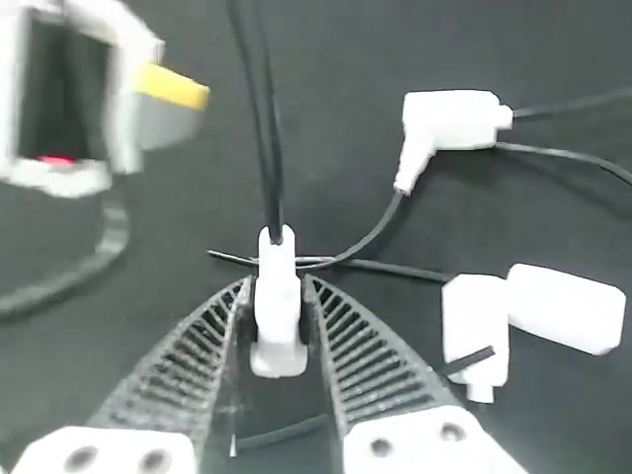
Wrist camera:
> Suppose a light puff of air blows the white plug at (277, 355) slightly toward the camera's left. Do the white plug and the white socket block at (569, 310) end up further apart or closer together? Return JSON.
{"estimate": "further apart"}
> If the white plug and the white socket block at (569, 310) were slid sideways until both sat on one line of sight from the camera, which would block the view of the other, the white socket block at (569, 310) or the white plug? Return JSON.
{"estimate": "the white plug"}
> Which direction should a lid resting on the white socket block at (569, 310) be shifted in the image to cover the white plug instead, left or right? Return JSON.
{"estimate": "left"}
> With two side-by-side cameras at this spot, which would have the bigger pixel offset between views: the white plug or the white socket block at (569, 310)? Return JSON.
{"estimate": "the white plug"}
